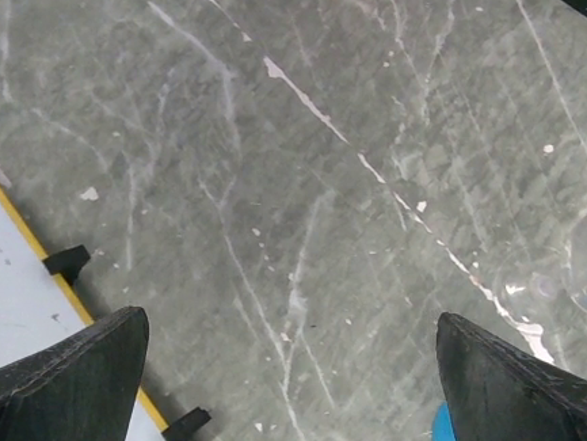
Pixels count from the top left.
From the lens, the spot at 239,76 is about 44.1 centimeters away.
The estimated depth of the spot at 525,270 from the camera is 39.6 centimeters.
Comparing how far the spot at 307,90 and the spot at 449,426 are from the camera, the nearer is the spot at 449,426.
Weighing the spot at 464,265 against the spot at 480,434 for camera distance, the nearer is the spot at 480,434.
